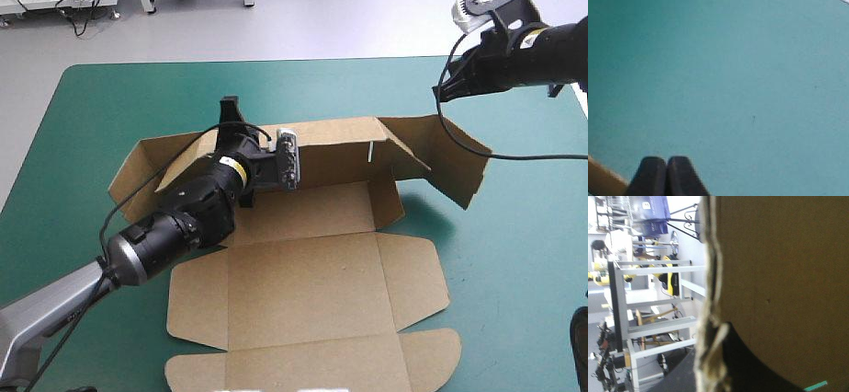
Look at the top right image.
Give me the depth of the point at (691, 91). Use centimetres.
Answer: Around 49.7 cm.
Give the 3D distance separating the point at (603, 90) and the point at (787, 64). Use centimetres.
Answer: Around 22.8 cm.
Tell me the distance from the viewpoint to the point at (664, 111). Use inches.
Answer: Around 18.9 in.
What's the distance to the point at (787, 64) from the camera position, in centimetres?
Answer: Around 53.9 cm.
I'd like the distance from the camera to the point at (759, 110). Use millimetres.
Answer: Around 506 mm.
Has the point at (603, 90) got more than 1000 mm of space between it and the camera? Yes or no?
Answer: No.
